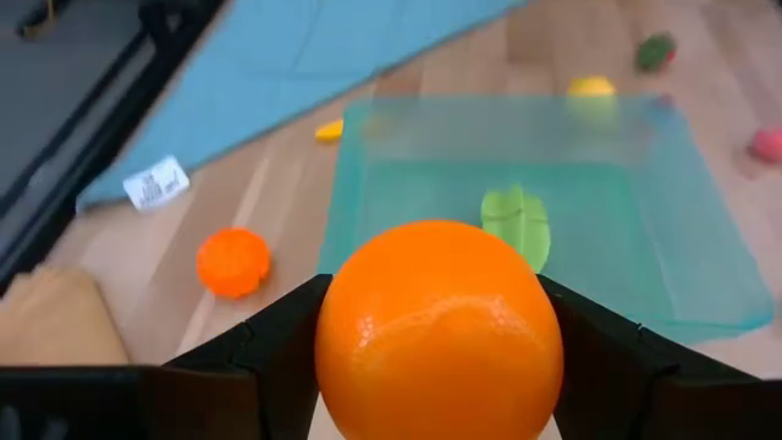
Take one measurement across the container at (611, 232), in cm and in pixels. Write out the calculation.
Actual span ≈ 26.1 cm
Opposite edges: (338, 155), (739, 234)
Apparent span = √((739 − 338)² + (234 − 155)²) = 409 px
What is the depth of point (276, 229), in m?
0.331
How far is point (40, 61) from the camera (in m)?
1.935
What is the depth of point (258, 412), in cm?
6.1
